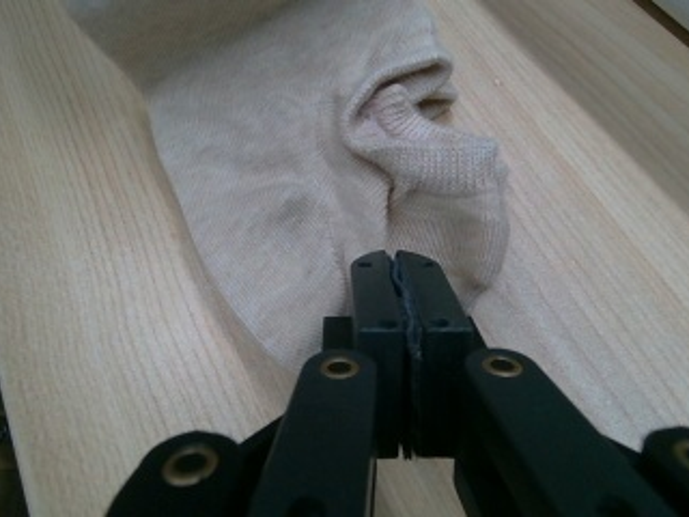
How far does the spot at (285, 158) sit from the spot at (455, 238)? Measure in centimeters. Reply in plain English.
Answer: ~4.9 centimeters
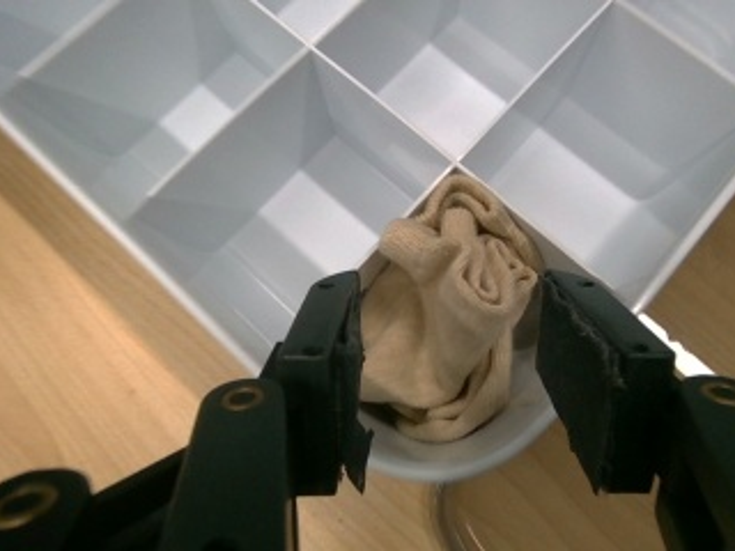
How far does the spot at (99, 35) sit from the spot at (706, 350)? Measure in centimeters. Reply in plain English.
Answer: ~24.5 centimeters
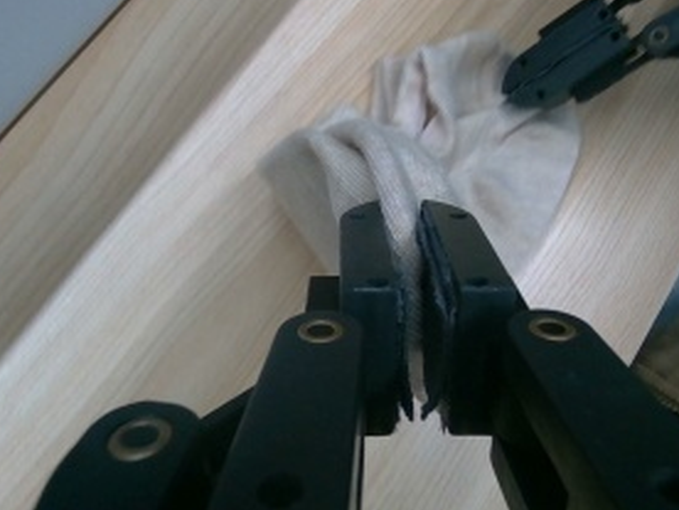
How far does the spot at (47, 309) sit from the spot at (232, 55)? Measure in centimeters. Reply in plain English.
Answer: ~10.4 centimeters
